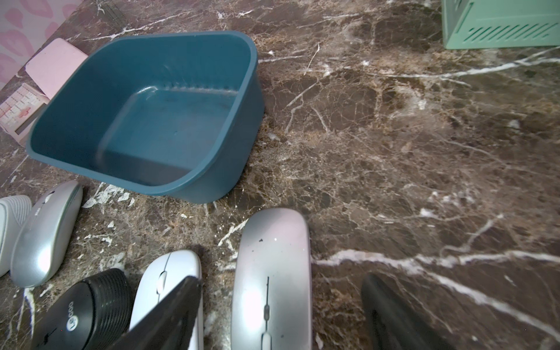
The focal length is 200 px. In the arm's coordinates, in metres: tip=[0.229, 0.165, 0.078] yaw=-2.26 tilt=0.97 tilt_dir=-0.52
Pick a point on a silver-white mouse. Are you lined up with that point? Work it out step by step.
Silver-white mouse: pixel (271, 306)
Where the gripper would land, going straight down: (295, 287)
Gap right in the picture: about -0.015 m
Gap up in the picture: about -0.011 m
Picture right, in the arm's axes = (cos(yaw), sin(yaw)) = (cos(-2.26), sin(-2.26)) = (-0.636, -0.772)
Picture up, in the arm's axes = (-sin(yaw), cos(yaw)) = (0.772, -0.636)
Move = gap right * picture right + gap up * picture up = -0.015 * (-0.636, -0.772) + (-0.011) * (0.772, -0.636) = (0.001, 0.019) m
Goal = tip + move = (0.229, 0.165) + (0.001, 0.019) = (0.230, 0.184) m
Length of the move = sqrt(0.001^2 + 0.019^2) = 0.019 m
Lined up (within 0.02 m)? 0.019 < 0.02, so yes
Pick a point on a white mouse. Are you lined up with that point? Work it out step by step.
White mouse: pixel (176, 265)
Where the gripper would land, going straight down: (295, 287)
Gap right in the picture: about -0.100 m
Gap up in the picture: about 0.013 m
Picture right, in the arm's axes = (cos(yaw), sin(yaw)) = (cos(-2.26), sin(-2.26)) = (-0.636, -0.772)
Picture up, in the arm's axes = (-sin(yaw), cos(yaw)) = (0.772, -0.636)
Move = gap right * picture right + gap up * picture up = -0.100 * (-0.636, -0.772) + 0.013 * (0.772, -0.636) = (0.074, 0.069) m
Goal = tip + move = (0.229, 0.165) + (0.074, 0.069) = (0.303, 0.234) m
Length of the move = sqrt(0.074^2 + 0.069^2) = 0.101 m
Lined up (within 0.02 m)? 0.101 >= 0.02, so no
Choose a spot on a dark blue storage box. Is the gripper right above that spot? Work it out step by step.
Dark blue storage box: pixel (150, 123)
Where the gripper would land, going straight down: (295, 287)
Gap right in the picture: about -0.195 m
Gap up in the picture: about 0.184 m
Picture right, in the arm's axes = (cos(yaw), sin(yaw)) = (cos(-2.26), sin(-2.26)) = (-0.636, -0.772)
Picture up, in the arm's axes = (-sin(yaw), cos(yaw)) = (0.772, -0.636)
Move = gap right * picture right + gap up * picture up = -0.195 * (-0.636, -0.772) + 0.184 * (0.772, -0.636) = (0.266, 0.034) m
Goal = tip + move = (0.229, 0.165) + (0.266, 0.034) = (0.495, 0.199) m
Length of the move = sqrt(0.266^2 + 0.034^2) = 0.268 m
Lined up (within 0.02 m)? 0.268 >= 0.02, so no
